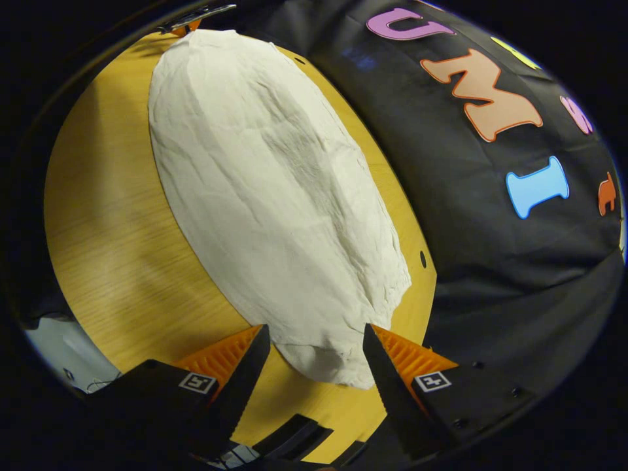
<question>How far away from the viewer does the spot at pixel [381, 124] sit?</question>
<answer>Approx. 59.3 cm.</answer>
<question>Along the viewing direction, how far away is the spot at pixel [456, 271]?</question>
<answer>Approx. 65.2 cm.</answer>
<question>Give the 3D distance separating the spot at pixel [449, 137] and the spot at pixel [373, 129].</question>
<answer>Approx. 26.3 cm.</answer>
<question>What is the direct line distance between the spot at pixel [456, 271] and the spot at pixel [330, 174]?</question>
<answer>Approx. 72.1 cm.</answer>
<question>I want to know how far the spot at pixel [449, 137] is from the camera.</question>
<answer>Approx. 48.5 cm.</answer>
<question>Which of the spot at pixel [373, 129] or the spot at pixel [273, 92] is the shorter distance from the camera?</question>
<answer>The spot at pixel [273, 92].</answer>
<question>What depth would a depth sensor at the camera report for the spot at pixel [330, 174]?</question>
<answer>Approx. 21.3 cm.</answer>
